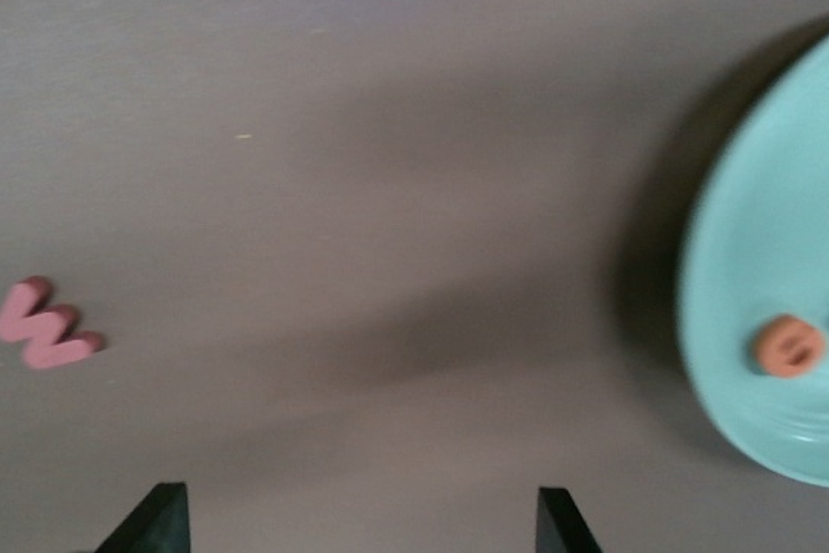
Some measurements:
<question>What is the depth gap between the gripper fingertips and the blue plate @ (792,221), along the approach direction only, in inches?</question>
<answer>approximately 2.7 inches</answer>
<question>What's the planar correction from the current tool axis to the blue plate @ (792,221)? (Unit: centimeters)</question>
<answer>right: 16.0 centimeters / up: 7.6 centimeters</answer>
